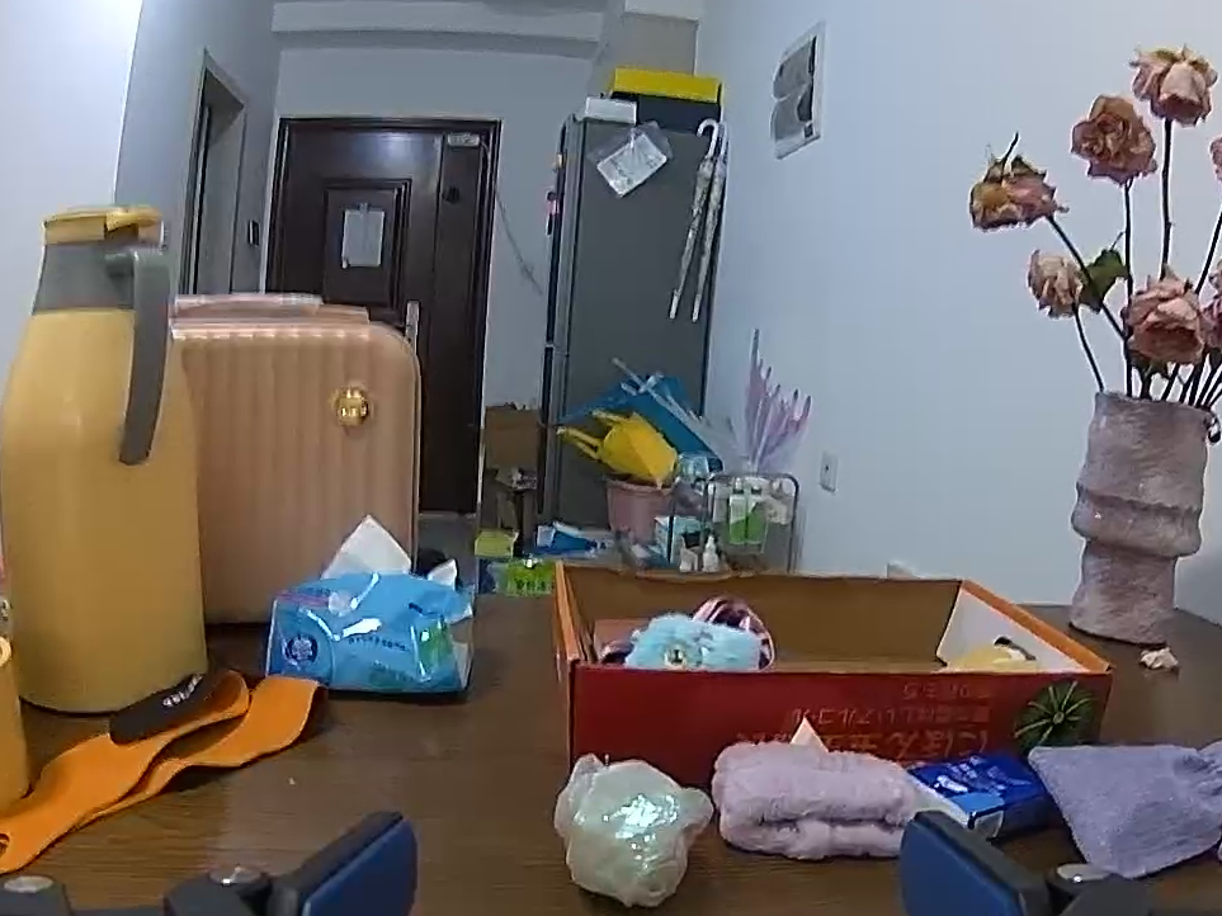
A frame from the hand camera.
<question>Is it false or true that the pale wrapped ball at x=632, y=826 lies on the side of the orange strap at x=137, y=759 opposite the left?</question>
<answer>true</answer>
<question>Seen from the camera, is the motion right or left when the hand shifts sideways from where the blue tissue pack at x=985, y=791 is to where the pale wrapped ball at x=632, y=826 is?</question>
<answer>left</answer>
